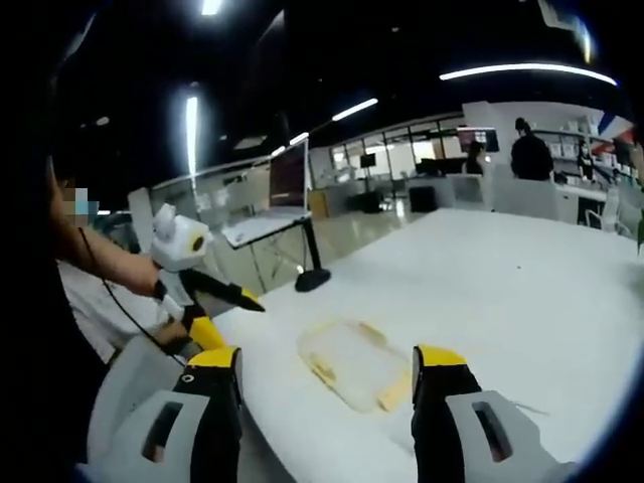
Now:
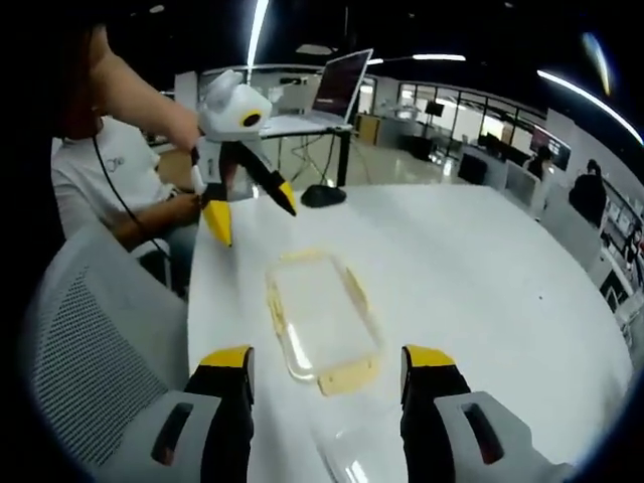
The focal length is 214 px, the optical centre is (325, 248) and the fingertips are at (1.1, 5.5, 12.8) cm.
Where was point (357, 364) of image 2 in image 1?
[400, 379]
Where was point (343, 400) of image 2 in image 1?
[403, 409]
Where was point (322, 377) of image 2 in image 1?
[379, 397]
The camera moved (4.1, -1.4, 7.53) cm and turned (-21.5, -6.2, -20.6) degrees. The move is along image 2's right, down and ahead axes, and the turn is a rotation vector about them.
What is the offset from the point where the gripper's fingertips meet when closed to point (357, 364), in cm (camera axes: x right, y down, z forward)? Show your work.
Same point in image 1: (400, 379)
Lens distortion: too large to triangulate
Depth by eye ~ 20.1 cm
Right of the camera ~ 3.4 cm
Down from the camera ~ 12.3 cm
Offset = (right, down, depth) - fingertips = (3.4, 12.3, 20.1) - (1.1, 5.5, 12.8) = (2.3, 6.8, 7.3) cm
Between the fingers? no
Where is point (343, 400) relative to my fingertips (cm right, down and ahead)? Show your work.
Same point in image 1: (403, 409)
Lens distortion: too large to triangulate
Depth by eye ~ 16.9 cm
Right of the camera ~ 1.8 cm
Down from the camera ~ 14.9 cm
Offset = (right, down, depth) - fingertips = (1.8, 14.9, 16.9) - (1.1, 5.5, 12.8) = (0.7, 9.4, 4.1) cm
Between the fingers? no
